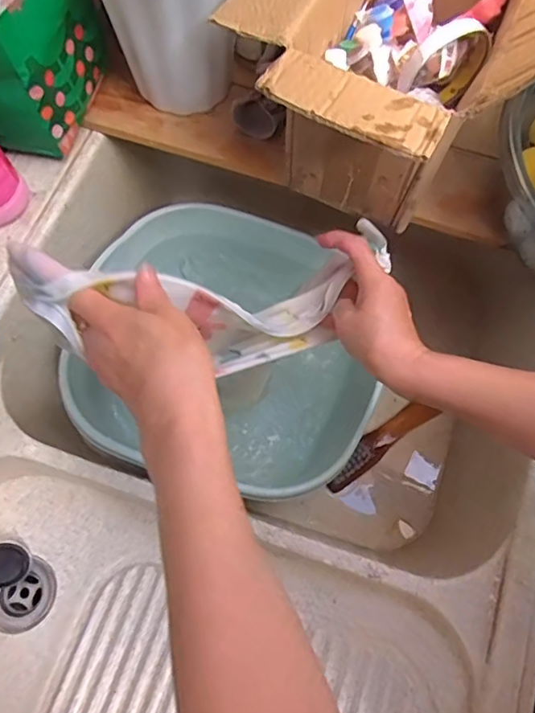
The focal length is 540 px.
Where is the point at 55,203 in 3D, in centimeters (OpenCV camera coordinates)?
(-20.2, -14.6, 53.2)

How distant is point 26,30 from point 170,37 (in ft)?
0.363

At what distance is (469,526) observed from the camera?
0.624 m

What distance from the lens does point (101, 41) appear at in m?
0.516

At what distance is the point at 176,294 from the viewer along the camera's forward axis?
1.275ft

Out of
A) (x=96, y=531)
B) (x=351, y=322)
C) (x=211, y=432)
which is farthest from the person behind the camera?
(x=96, y=531)

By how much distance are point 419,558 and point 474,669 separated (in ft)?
0.705

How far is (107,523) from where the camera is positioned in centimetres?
54.4

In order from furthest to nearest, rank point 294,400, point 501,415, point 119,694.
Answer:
point 294,400, point 119,694, point 501,415

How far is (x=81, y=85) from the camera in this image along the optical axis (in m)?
0.515

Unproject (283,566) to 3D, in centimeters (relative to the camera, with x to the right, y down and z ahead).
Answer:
(1.5, 18.7, 48.5)

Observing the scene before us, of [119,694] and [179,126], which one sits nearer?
[119,694]

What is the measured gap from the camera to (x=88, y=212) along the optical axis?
569 millimetres

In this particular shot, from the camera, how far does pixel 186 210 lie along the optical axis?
618 millimetres

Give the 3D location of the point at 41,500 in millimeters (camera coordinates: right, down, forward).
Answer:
(-222, 142, 550)

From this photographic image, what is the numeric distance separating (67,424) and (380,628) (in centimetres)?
34.1

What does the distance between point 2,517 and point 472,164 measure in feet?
1.913

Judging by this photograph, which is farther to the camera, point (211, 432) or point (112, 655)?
point (112, 655)

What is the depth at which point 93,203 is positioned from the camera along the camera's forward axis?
0.574 m

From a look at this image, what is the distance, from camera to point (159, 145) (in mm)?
544

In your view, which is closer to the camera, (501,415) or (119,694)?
(501,415)

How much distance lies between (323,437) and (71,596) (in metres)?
0.319

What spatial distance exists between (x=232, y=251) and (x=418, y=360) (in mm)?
350
